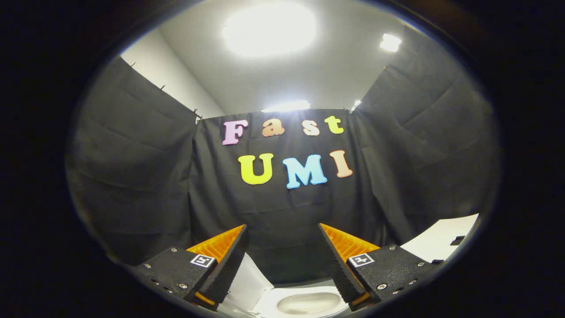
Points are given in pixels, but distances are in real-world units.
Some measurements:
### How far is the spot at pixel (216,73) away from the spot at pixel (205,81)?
15.4 in

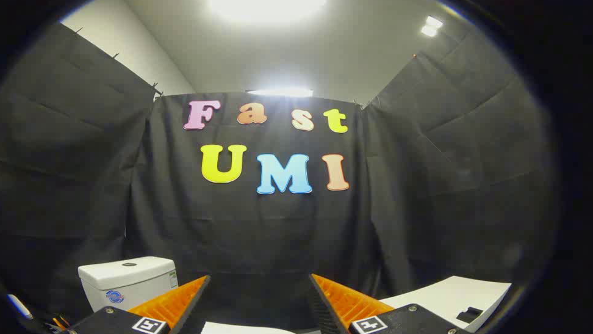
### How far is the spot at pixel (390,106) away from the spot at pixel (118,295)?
68.8 in

